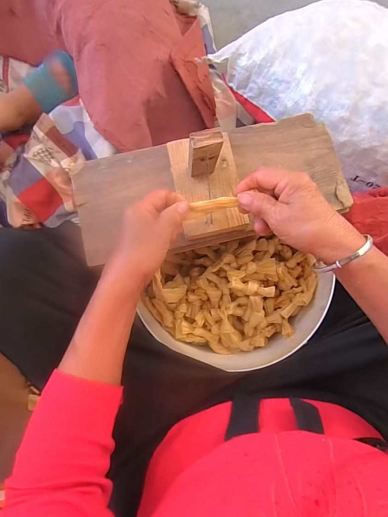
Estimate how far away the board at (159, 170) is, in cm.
40.9
